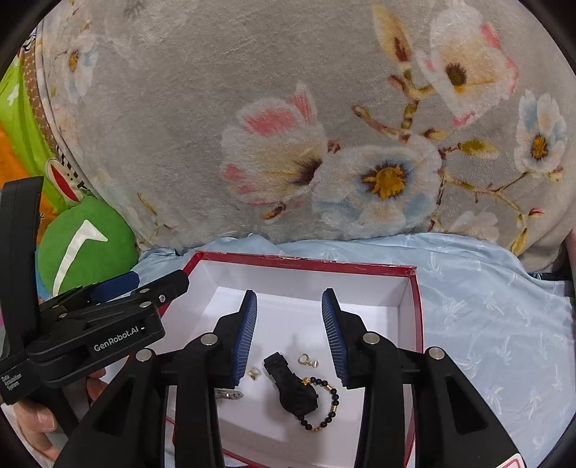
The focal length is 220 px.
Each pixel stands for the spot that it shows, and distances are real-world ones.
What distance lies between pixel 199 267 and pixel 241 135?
0.719 ft

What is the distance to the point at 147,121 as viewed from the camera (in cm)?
27.3

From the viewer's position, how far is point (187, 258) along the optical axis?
46.5cm

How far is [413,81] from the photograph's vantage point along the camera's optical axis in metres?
0.18

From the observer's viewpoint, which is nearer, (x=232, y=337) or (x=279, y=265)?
(x=232, y=337)

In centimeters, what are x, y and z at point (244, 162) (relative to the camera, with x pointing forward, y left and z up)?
(31.8, 6.7, 12.0)

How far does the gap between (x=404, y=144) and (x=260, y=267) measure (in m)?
0.27

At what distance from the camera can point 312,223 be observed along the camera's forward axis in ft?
1.34

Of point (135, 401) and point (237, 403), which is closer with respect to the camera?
point (135, 401)

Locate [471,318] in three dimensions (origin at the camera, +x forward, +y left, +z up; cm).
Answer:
(24.5, -28.3, -11.8)

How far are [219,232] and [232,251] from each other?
0.206 feet

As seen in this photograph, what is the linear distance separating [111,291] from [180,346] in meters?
0.18

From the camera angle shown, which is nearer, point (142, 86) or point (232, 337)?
point (232, 337)

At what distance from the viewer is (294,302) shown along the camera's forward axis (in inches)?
13.52

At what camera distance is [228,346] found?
7.9 cm

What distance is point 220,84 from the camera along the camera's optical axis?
22.3 cm

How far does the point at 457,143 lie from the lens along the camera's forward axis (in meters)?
0.23
